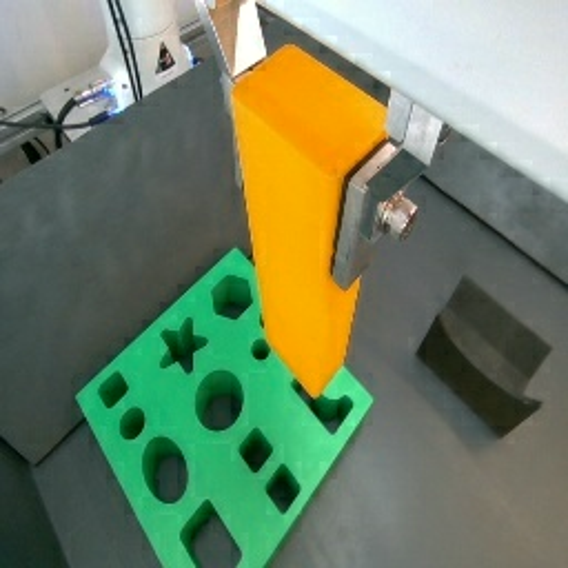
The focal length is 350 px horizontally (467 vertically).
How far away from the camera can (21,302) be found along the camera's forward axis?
368 mm

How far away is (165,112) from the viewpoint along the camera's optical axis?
1.421 ft

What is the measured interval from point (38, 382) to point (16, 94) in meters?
0.559

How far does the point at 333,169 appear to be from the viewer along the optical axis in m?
0.113

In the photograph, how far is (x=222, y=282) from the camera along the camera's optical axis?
45.5 centimetres

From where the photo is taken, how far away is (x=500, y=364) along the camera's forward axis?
0.438 metres

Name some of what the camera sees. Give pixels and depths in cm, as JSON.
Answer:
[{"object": "green board", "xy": [165, 400], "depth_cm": 37.4}]

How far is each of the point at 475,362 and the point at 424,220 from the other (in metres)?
0.232

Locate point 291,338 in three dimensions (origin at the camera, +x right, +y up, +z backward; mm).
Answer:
(9, -24, -218)

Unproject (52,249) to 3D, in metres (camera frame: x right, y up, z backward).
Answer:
(-0.249, 0.031, -0.381)

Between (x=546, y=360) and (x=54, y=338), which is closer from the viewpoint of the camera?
(x=54, y=338)

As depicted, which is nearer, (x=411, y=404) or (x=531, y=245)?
(x=411, y=404)

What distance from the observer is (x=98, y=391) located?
377 millimetres

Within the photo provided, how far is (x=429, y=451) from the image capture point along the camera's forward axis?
40.4 centimetres

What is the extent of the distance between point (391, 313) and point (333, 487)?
199 millimetres

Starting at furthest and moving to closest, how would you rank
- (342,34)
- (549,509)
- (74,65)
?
(74,65) → (549,509) → (342,34)

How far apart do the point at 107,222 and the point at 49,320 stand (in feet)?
0.339

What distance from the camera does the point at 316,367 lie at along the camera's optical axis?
21.2 cm
